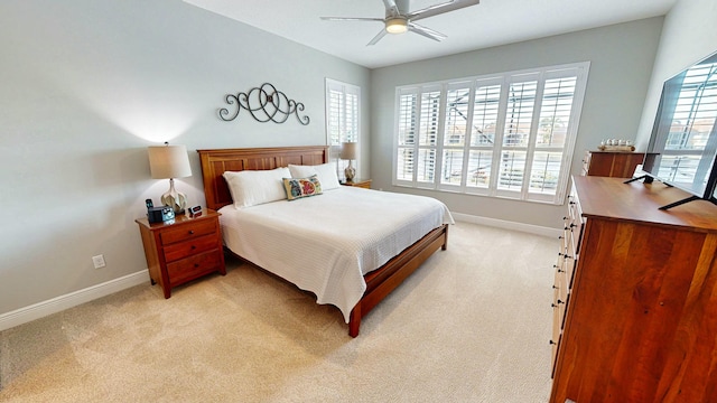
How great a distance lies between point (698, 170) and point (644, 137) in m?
2.25

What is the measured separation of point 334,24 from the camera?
3.05 meters

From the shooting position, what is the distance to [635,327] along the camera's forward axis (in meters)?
1.14

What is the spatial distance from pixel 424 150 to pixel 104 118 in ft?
13.5

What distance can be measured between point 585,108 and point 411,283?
3133 millimetres

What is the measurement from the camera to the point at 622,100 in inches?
124

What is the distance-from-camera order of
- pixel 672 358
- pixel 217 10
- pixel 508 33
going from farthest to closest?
pixel 508 33 > pixel 217 10 > pixel 672 358

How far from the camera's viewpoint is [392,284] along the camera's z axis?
231 cm

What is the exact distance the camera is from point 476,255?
3.21 metres

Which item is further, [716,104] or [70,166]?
[70,166]

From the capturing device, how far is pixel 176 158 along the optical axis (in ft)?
7.82

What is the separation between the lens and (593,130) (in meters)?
3.35

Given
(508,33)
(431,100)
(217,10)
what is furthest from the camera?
(431,100)

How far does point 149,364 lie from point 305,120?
3.27m

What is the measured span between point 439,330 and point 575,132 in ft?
10.5

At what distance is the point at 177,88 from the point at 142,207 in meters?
1.22

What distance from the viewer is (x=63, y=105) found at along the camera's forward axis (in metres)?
2.10

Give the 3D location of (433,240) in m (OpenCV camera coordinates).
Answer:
(0.83, 0.43, 2.99)

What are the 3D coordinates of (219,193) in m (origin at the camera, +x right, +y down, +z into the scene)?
(-1.60, -0.10, 3.08)

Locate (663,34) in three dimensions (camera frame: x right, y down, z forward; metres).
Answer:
(3.17, -1.74, 2.78)

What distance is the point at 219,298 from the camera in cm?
239

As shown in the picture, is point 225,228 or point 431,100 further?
point 431,100

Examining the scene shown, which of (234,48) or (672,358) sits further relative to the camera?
(234,48)
